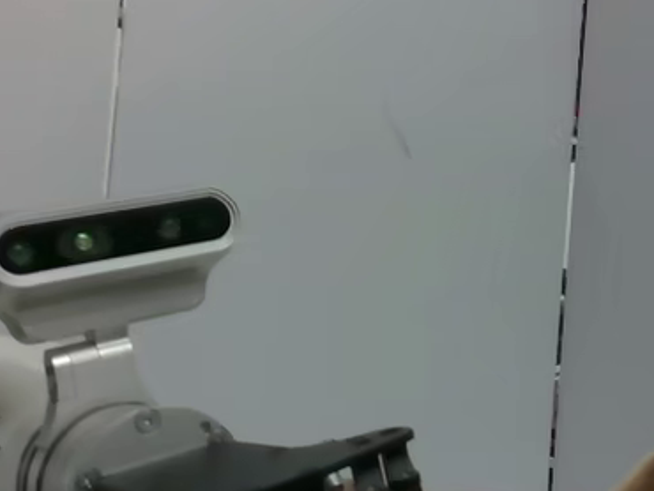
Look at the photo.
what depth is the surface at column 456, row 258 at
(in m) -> Roughly 0.915 m
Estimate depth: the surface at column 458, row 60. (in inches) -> Roughly 36.1 in
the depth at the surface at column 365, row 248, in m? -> Roughly 0.892 m
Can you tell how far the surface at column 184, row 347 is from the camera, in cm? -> Roughly 84.9 cm
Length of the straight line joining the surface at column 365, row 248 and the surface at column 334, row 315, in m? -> Roughly 0.061 m
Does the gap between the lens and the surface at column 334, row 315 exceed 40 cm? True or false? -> True
